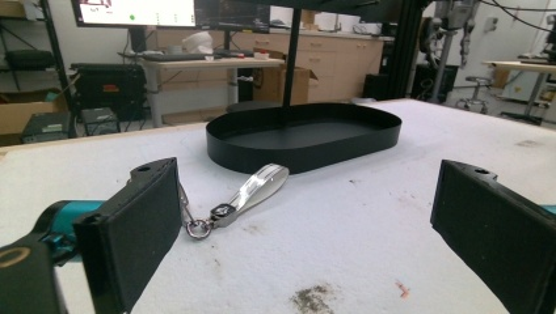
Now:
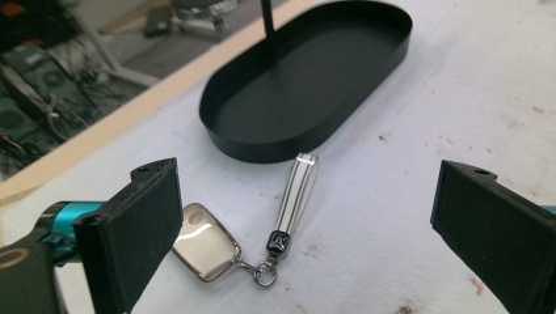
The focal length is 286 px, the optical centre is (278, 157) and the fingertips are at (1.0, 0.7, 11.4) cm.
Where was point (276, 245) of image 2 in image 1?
[220, 211]
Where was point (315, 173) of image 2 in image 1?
[281, 184]
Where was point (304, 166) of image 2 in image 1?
[273, 168]
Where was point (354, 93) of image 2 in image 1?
[336, 143]
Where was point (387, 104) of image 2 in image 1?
[366, 165]
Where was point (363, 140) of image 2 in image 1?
[335, 179]
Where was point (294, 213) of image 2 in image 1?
[248, 198]
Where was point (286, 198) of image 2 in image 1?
[246, 184]
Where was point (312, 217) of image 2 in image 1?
[264, 210]
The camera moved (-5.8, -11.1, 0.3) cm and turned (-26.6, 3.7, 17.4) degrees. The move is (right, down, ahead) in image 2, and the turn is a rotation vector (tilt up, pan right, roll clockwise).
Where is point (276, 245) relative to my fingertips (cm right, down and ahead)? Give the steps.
Match in image 1: (220, 211)
Lens distortion: small
Without the rotation = (220, 211) rotated by (26.6, -3.7, -17.4) degrees = (199, 96)
Disparity in y = 96 - 245 = -149 px
Pixels from centre = 96 - 157 = -61 px
Depth = (focal length · move down - pixels from centre · move ahead) / disparity = (286 · (-11.1) - (-61) · 0.3) / (-149) = (-3174.6 - (-18.3)) / (-149) = -3156.3 / (-149) = 21.2 cm
Right of the camera = (x - centre x) · depth / focal length = (276 - 278) · 21.2 / 286 = -0.1 cm
Down from the camera = (y - centre y) · depth / focal length = (245 - 157) · 21.2 / 286 = 6.5 cm
From the fingertips = (right, down, depth) - fingertips = (-0.1, 6.5, 21.2) - (1.0, 0.7, 11.4) = (-1.1, 5.8, 9.8) cm
Between the fingers? no
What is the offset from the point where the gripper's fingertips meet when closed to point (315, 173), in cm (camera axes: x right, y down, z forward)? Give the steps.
Match in image 1: (281, 184)
Lens distortion: small
Without the rotation = (281, 184) rotated by (26.6, -3.7, -17.4) degrees = (249, 49)
Disparity in y = 49 - 173 = -124 px
Pixels from centre = 49 - 157 = -108 px
Depth = (focal length · move down - pixels from centre · move ahead) / disparity = (286 · (-11.1) - (-108) · 0.3) / (-124) = (-3174.6 - (-32.4)) / (-124) = -3142.2 / (-124) = 25.3 cm
Right of the camera = (x - centre x) · depth / focal length = (315 - 278) · 25.3 / 286 = 3.3 cm
Down from the camera = (y - centre y) · depth / focal length = (173 - 157) · 25.3 / 286 = 1.4 cm
From the fingertips = (right, down, depth) - fingertips = (3.3, 1.4, 25.3) - (1.0, 0.7, 11.4) = (2.3, 0.7, 13.9) cm
Between the fingers? no
